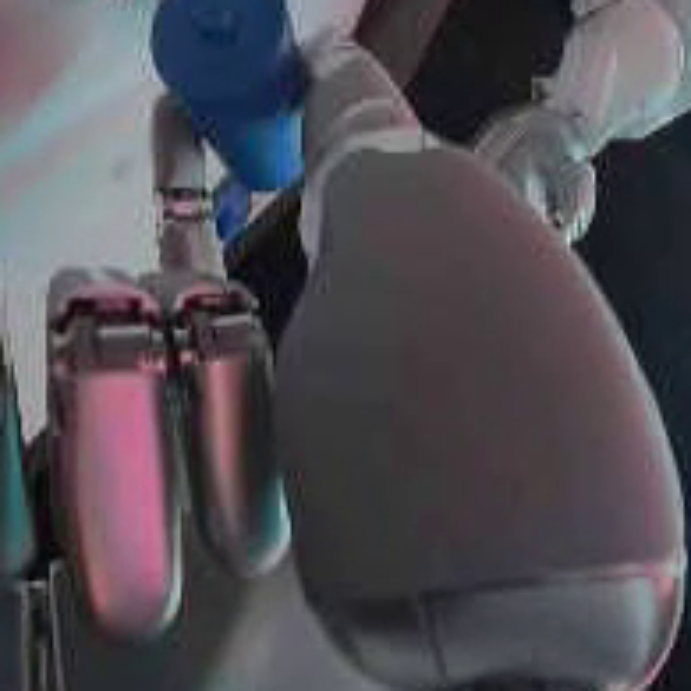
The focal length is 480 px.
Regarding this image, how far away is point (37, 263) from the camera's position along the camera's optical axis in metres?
0.18

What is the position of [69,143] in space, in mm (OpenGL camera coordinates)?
(-107, 60, -156)

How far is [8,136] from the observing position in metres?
0.13

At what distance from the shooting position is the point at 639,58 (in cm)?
32.1

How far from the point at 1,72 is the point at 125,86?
2.39 inches

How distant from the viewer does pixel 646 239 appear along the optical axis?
6.342ft

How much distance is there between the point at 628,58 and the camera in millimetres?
323

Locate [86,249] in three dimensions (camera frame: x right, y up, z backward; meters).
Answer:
(-0.129, 0.035, -0.212)

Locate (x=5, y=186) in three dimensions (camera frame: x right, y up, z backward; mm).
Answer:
(-122, 41, -137)

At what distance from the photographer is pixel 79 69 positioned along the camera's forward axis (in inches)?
5.36

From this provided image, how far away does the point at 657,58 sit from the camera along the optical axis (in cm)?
31.9

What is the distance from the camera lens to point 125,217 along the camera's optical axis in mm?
228

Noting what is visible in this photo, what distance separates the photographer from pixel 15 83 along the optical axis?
0.379ft
